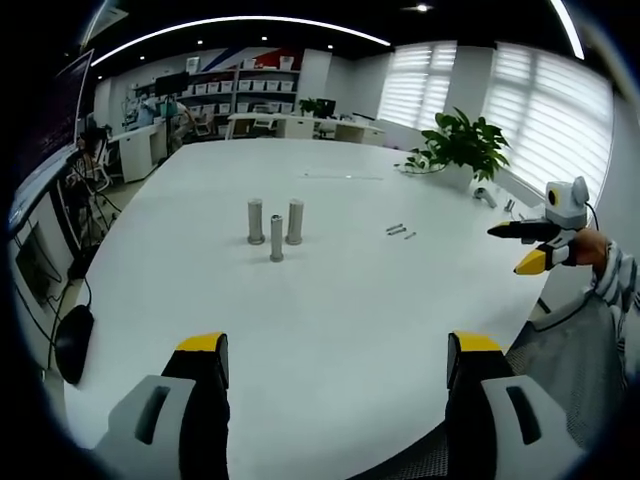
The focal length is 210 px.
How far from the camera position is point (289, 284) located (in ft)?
0.810

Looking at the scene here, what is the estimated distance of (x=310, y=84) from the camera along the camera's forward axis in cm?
413.5

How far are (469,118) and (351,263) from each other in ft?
9.635

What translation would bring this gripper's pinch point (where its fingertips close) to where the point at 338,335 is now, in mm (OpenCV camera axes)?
(1, 35, 88)

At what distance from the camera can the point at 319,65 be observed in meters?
3.890

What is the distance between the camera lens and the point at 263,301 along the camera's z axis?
0.219 m

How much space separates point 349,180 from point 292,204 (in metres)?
0.346

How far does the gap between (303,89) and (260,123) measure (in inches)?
57.17

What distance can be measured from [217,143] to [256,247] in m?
0.821

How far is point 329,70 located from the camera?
406.0cm

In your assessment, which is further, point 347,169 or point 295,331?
point 347,169

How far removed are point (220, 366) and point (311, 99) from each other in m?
3.733

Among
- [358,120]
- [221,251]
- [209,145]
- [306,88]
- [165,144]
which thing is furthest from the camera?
[306,88]

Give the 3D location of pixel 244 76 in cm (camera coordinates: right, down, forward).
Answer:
(-207.9, -390.5, 342.6)

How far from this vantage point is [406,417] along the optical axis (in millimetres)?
136

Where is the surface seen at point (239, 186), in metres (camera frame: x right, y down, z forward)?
(-0.219, -0.135, 0.444)

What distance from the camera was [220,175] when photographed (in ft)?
1.595

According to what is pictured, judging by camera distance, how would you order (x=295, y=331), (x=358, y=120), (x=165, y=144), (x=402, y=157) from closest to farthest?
(x=295, y=331), (x=402, y=157), (x=165, y=144), (x=358, y=120)

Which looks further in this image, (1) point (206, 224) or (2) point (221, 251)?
(1) point (206, 224)

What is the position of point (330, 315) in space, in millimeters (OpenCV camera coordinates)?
(-4, 77, 222)

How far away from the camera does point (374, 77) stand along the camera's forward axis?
11.716 ft

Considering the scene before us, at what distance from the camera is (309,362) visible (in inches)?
6.84

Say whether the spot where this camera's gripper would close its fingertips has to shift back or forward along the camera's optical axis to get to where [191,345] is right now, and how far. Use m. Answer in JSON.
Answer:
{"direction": "back", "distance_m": 0.042}

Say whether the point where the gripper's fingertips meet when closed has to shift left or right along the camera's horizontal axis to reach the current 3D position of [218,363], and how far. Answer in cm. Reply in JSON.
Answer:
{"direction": "left", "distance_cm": 5.3}

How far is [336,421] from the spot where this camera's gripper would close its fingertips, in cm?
9.0

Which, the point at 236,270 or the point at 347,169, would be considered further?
the point at 347,169

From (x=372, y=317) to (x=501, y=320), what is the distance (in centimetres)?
22.4
